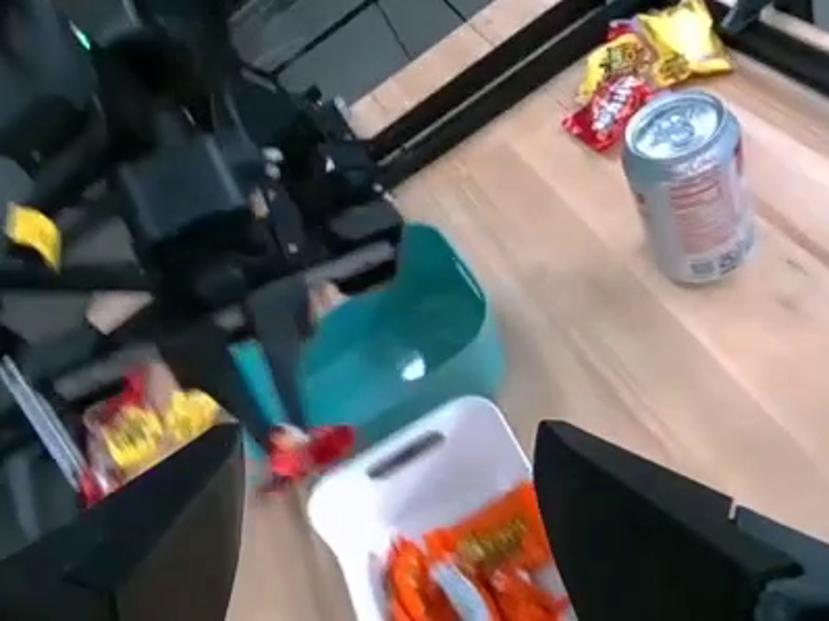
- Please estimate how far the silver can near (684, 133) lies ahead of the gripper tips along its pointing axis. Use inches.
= 12.1
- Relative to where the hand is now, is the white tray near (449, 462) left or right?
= right
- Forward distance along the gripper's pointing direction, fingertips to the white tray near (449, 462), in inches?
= 11.7
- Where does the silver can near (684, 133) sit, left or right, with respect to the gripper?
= right
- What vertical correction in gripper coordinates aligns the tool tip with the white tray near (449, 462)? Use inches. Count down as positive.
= 7.2
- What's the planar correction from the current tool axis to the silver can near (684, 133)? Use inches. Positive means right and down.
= [7.5, -1.1]
